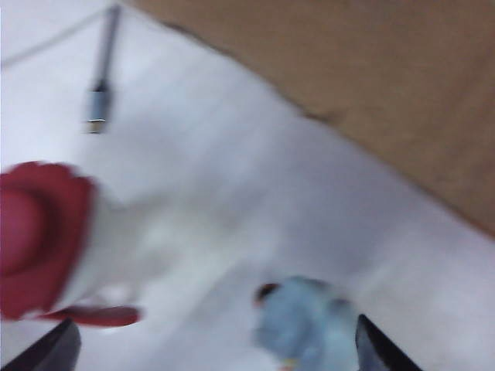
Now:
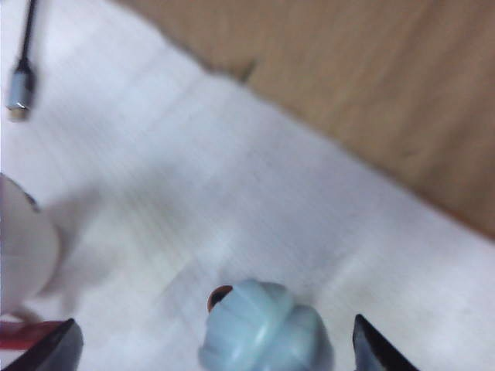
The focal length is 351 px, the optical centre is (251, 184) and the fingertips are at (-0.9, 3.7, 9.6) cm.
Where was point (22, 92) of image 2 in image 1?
[102, 107]
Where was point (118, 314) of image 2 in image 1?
[176, 303]
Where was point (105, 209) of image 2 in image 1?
[168, 212]
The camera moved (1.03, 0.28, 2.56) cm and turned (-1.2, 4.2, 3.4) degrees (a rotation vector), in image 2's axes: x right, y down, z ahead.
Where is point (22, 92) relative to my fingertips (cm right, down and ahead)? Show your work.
Same point in image 1: (102, 107)
Lens distortion: small
Corrected for the turn = (102, 107) rotated by (1.2, -4.2, -3.4) degrees = (65, 107)
Shift in x = 65 - 22 = 43 px
Pixels from centre = 65 - 251 = -186 px
Depth = (focal length * move right - pixels from centre * move ahead) / shift = (351 * 1.03 - (-186) * 2.56) / 43 = (361.53 - (-476.16)) / 43 = 837.69 / 43 = 19.5 cm
Right of the camera = (x - centre x) * depth / focal length = (22 - 251) * 19.5 / 351 = -12.7 cm
Down from the camera = (y - centre y) * depth / focal length = (92 - 184) * 19.5 / 351 = -5.1 cm
Offset = (right, down, depth) - fingertips = (-12.7, -5.1, 19.5) - (-0.9, 3.7, 9.6) = (-11.8, -8.8, 9.9) cm
Would the fingertips close on that exact spot? no
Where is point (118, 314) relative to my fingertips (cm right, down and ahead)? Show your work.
Same point in image 1: (176, 303)
Lens distortion: small
Corrected for the turn = (176, 303) rotated by (1.2, -4.2, -3.4) degrees = (156, 302)
Shift in x = 156 - 118 = 38 px
Pixels from centre = 156 - 251 = -95 px
Depth = (focal length * move right - pixels from centre * move ahead) / shift = (351 * 1.03 - (-95) * 2.56) / 38 = (361.53 - (-243.2)) / 38 = 604.73 / 38 = 15.9 cm
Right of the camera = (x - centre x) * depth / focal length = (118 - 251) * 15.9 / 351 = -6.0 cm
Down from the camera = (y - centre y) * depth / focal length = (314 - 184) * 15.9 / 351 = 5.9 cm
Offset = (right, down, depth) - fingertips = (-6.0, 5.9, 15.9) - (-0.9, 3.7, 9.6) = (-5.1, 2.2, 6.3) cm
Would the fingertips close on that exact spot? no
